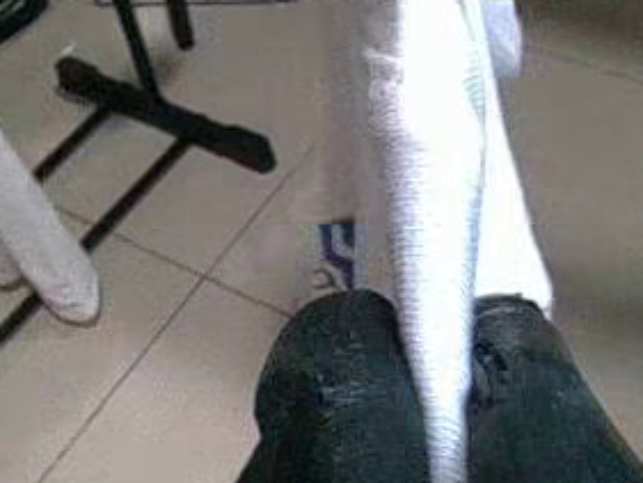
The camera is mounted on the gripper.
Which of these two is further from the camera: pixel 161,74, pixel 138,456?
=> Pixel 161,74 is deeper.
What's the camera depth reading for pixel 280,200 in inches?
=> That's 46.6 inches.
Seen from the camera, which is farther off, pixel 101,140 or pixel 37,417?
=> The farther one is pixel 101,140.
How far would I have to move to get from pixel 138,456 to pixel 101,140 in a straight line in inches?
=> That's roughly 18.8 inches.
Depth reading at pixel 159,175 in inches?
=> That's 48.3 inches.
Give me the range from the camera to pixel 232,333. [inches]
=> Around 42.3 inches.
